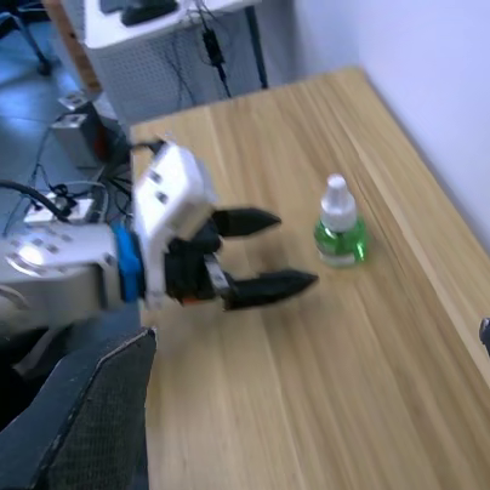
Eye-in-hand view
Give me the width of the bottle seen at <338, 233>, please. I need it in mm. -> 38 mm
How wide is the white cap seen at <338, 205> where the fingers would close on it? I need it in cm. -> 3 cm
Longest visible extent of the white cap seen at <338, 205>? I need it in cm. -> 5 cm
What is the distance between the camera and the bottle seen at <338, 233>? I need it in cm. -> 39 cm
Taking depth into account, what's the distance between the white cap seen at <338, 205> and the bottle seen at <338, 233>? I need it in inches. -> 1 in
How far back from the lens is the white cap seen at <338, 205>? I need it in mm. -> 372 mm
